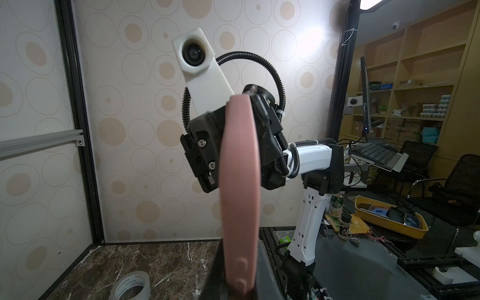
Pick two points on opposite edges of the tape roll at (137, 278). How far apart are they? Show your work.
True span ≈ 10.1 cm
Edges: (113, 285), (149, 285)
Apparent span = 149 − 113 = 36 px
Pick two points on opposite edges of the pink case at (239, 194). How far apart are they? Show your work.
True span ≈ 1.3 cm
Edges: (220, 194), (260, 194)
Apparent span = 260 − 220 = 40 px
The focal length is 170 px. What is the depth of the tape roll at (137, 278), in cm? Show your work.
Depth = focal length × true span / apparent span = 170 × 10.1 / 36 = 47.7 cm
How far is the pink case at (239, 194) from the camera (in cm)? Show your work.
Depth = focal length × true span / apparent span = 170 × 1.3 / 40 = 5.5 cm
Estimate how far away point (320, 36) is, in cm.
66.4
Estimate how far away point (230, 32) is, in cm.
63.4
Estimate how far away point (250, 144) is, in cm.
5.6
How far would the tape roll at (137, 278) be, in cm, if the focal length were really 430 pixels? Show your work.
Depth = focal length × true span / apparent span = 430 × 10.1 / 36 = 120.6 cm
